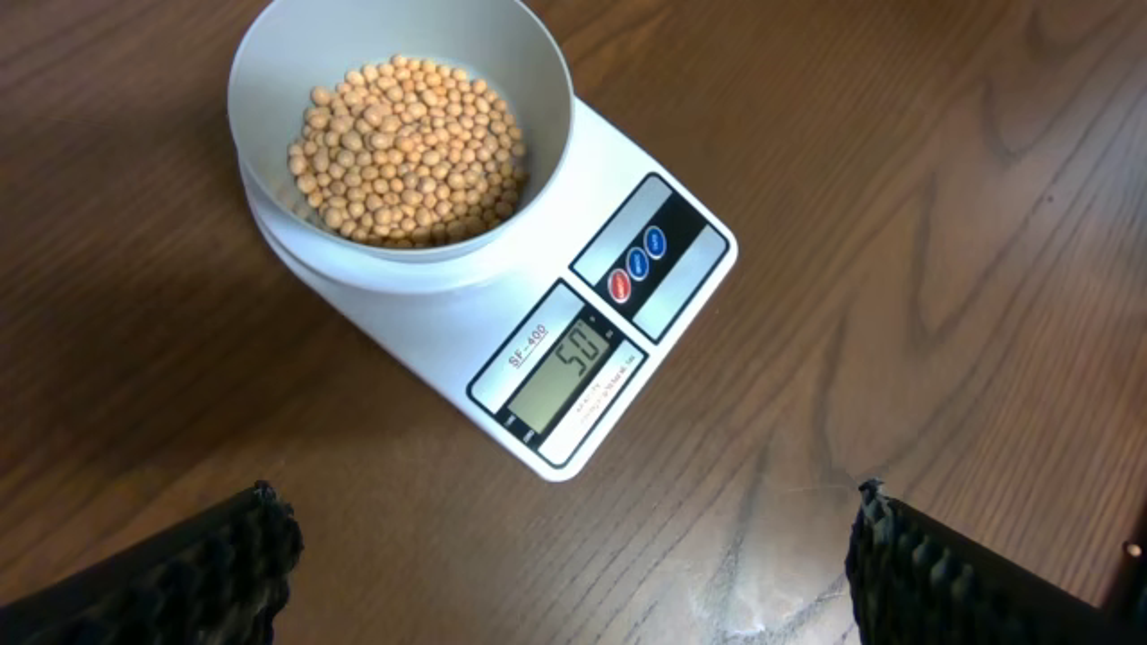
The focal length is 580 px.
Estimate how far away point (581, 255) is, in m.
0.273
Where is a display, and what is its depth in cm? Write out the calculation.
Location: (567, 366)
Edges: (524, 420), (594, 332)
Apparent size = √((594 − 524)² + (420 − 332)²) = 112 px
True size ≈ 5.1 cm
Depth = focal length × true size / apparent size = 580 × 5.1 / 112 = 26.4 cm
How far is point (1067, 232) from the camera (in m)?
0.354
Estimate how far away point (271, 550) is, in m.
0.091
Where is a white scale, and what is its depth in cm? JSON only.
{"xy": [540, 341], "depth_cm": 26.1}
